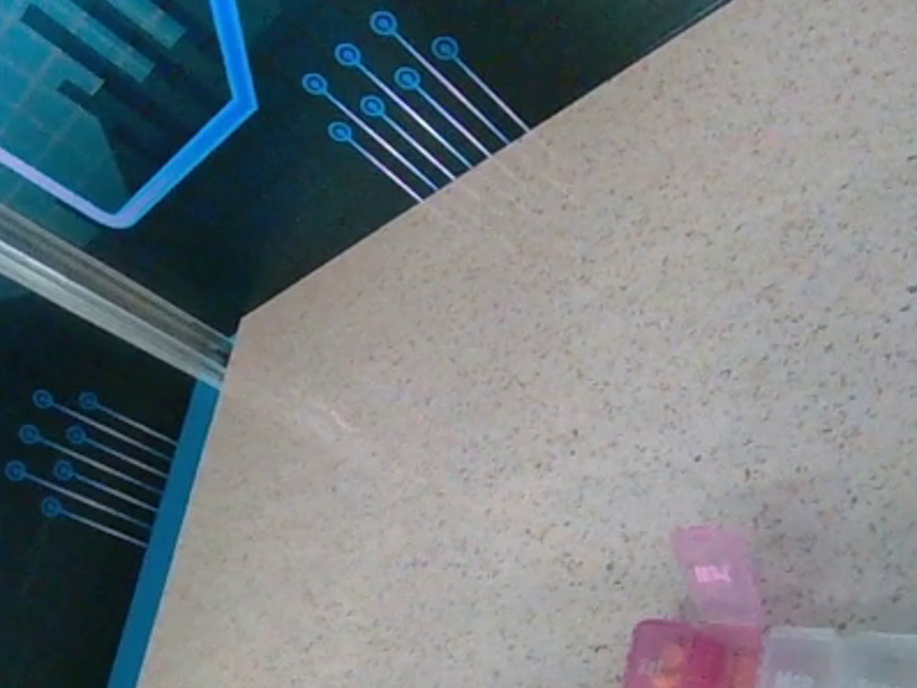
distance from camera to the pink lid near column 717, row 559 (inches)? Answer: 12.9 inches
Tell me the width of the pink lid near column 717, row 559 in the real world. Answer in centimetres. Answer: 2.5 centimetres
